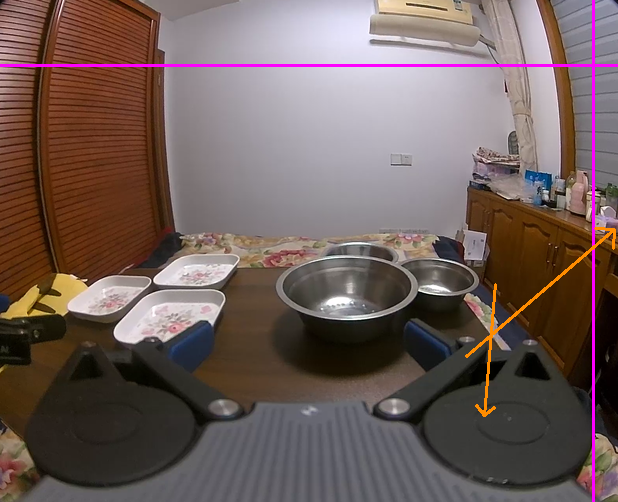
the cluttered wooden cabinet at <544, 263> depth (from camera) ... 3.7 feet
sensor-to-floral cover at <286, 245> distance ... 5.1 feet
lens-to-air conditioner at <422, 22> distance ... 5.1 feet
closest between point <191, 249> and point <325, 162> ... Point <191, 249>
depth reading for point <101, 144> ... 3.0 feet
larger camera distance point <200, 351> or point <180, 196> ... Point <180, 196>
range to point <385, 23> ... 5.3 feet
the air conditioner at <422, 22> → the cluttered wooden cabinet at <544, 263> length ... 6.2 feet
